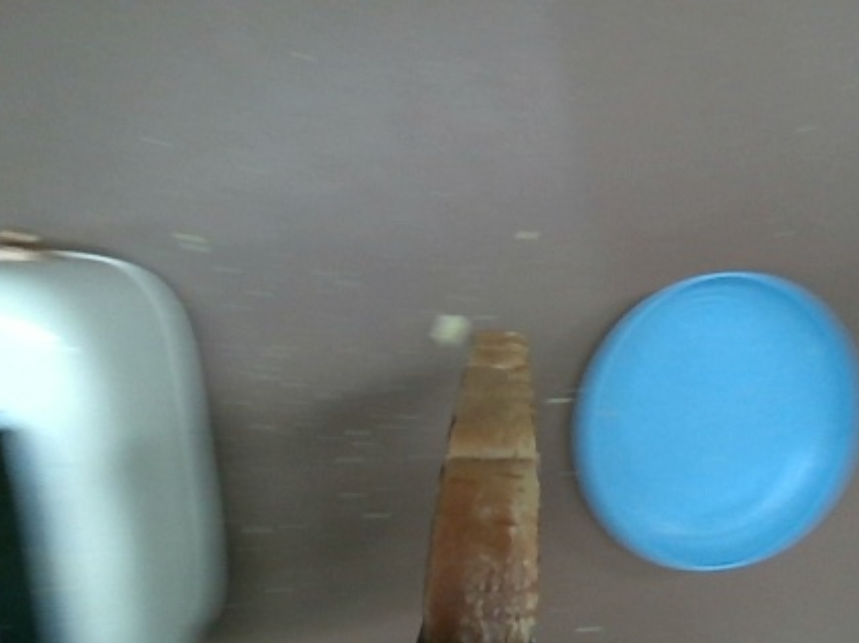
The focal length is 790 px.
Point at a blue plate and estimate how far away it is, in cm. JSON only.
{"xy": [720, 411], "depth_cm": 53.1}
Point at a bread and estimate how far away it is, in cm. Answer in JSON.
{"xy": [484, 561], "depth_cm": 13.5}
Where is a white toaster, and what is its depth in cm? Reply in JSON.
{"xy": [43, 409], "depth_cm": 28.8}
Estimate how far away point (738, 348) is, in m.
0.527
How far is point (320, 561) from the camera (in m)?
0.483
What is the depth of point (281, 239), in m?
0.454
